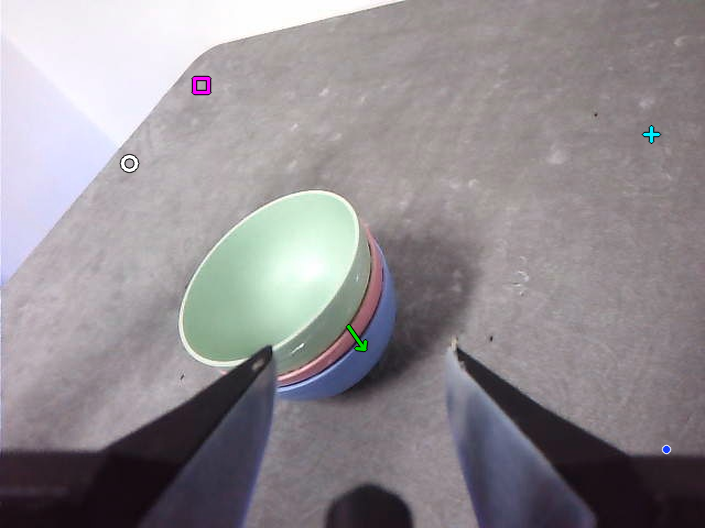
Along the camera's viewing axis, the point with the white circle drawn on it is 825 millimeters out.
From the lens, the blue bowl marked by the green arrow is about 339 millimeters away.
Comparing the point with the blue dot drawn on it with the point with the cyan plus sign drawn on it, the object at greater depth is the point with the cyan plus sign drawn on it.
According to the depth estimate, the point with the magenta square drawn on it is 891 millimeters from the camera.
